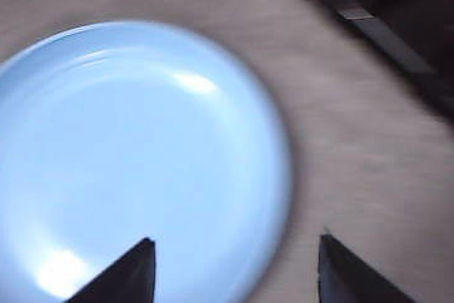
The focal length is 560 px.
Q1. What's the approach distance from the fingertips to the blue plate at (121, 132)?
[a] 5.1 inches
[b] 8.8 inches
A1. [b]

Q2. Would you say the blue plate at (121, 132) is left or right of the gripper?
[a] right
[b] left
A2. [b]

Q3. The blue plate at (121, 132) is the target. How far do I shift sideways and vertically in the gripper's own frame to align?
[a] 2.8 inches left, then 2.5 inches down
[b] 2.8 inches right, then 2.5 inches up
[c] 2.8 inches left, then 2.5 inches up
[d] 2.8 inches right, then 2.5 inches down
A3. [a]

